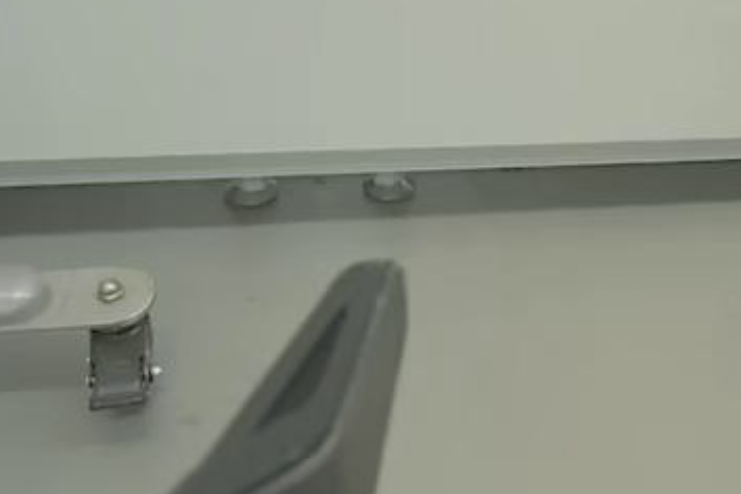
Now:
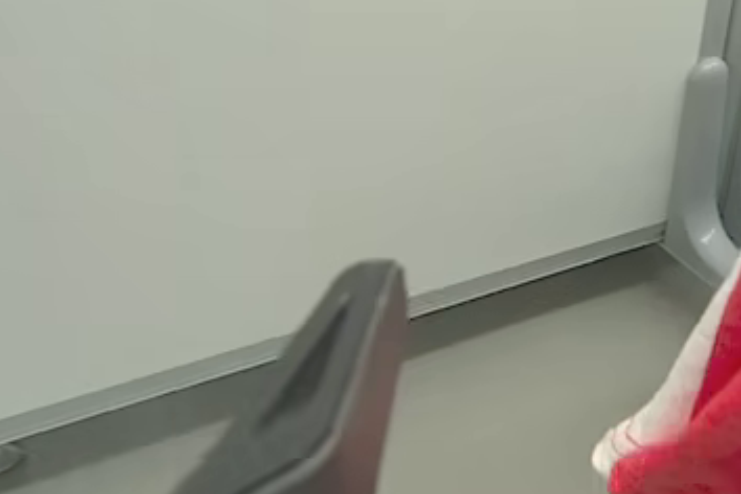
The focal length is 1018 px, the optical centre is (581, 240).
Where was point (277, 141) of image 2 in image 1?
out of view
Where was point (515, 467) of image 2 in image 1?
out of view
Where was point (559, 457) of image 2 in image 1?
out of view
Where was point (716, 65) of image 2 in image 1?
out of view
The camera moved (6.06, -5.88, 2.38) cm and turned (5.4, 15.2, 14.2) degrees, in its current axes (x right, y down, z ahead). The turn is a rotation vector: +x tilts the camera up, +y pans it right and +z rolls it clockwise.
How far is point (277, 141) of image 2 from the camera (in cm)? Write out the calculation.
Same point in image 1: out of view, so can't triangulate
Depth ≈ 65.6 cm
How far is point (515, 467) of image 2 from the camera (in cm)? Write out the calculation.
Same point in image 1: out of view, so can't triangulate
Depth ≈ 76.1 cm
